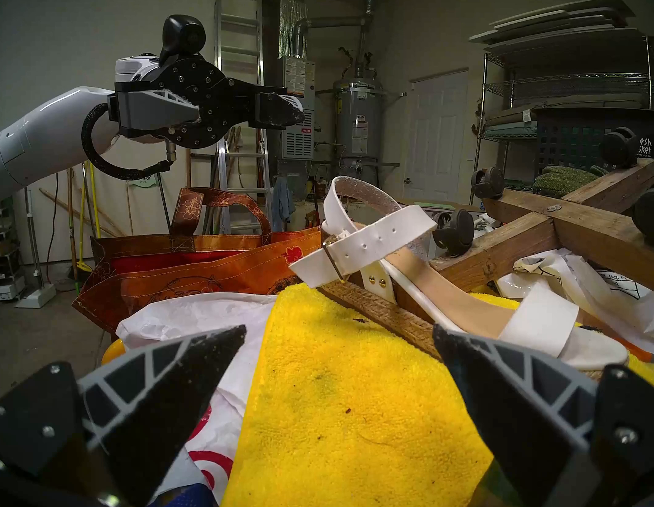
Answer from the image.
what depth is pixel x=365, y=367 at 18.0 centimeters
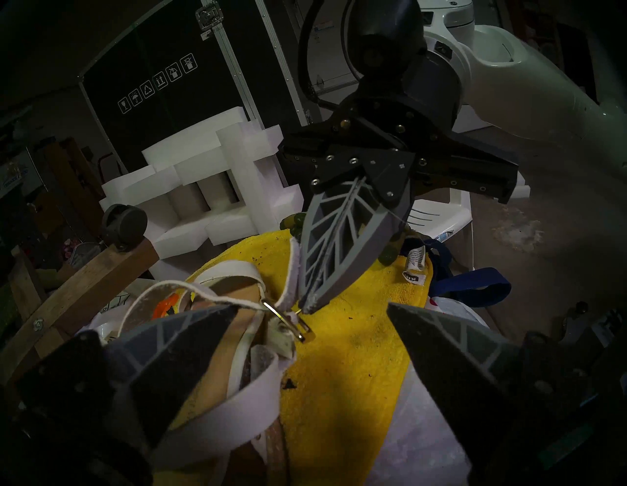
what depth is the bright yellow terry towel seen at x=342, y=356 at 17.0 centimeters
